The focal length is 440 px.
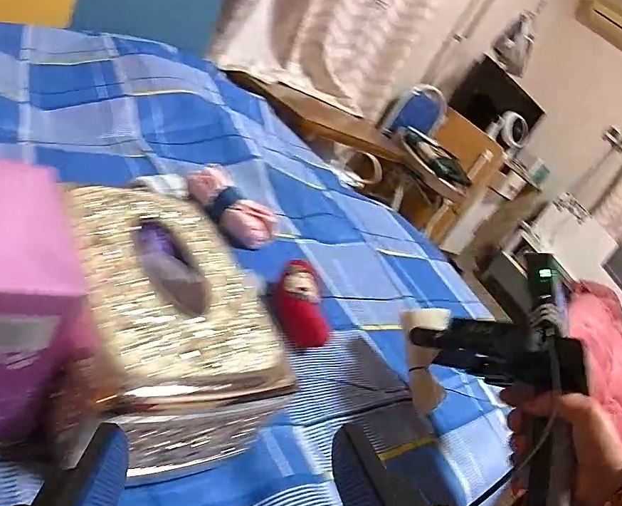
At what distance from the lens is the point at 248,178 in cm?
63.6

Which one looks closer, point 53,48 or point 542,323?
point 542,323

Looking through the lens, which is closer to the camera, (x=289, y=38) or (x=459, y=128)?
(x=289, y=38)

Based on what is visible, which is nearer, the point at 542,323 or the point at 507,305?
the point at 542,323

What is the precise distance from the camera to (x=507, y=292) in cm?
263.4

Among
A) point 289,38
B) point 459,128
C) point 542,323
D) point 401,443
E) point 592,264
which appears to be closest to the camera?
point 542,323

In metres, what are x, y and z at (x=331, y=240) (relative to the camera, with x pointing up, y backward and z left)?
(0.018, -0.633, -0.030)

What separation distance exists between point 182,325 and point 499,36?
206.1 centimetres

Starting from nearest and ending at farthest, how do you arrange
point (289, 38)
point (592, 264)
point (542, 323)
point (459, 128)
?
point (542, 323)
point (289, 38)
point (459, 128)
point (592, 264)

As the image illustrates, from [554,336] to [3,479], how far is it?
0.380 m

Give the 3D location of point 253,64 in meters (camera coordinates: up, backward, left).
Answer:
(0.578, -1.246, 0.151)

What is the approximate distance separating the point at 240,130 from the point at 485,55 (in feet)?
6.922

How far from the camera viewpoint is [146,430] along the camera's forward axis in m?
0.170

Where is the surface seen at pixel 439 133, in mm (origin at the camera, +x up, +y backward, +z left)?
(658, -2275, -716)

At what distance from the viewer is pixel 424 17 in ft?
4.792

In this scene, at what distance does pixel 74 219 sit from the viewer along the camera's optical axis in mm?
212

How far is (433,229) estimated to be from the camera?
7.597 feet

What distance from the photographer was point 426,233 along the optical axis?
7.513ft

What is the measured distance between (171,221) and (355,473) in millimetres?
209

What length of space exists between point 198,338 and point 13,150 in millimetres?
377

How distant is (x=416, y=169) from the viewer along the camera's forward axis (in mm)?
1881

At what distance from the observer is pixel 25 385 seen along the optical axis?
15.9 centimetres

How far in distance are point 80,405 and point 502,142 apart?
8.610 ft
